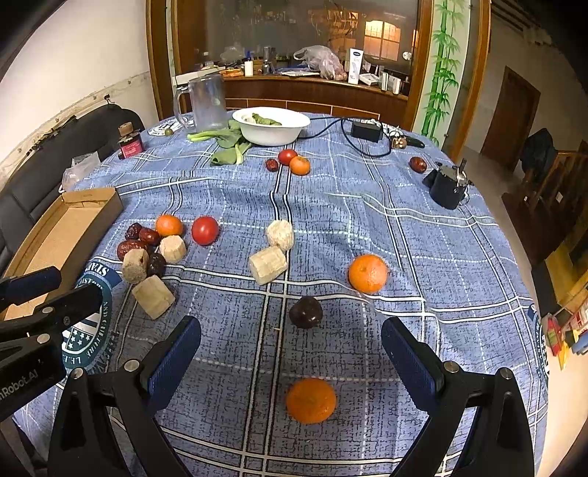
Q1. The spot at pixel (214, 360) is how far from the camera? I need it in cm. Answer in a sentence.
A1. The spot at pixel (214, 360) sits 15.9 cm from the camera.

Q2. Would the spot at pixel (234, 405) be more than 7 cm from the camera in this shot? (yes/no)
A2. Yes.

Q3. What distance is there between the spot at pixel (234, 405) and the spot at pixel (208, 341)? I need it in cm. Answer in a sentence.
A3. The Euclidean distance from the spot at pixel (234, 405) to the spot at pixel (208, 341) measures 5.9 cm.

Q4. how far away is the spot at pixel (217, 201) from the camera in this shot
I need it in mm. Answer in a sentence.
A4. Seen from the camera, the spot at pixel (217, 201) lies at a depth of 278 mm.

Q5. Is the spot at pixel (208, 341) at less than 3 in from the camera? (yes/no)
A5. No.

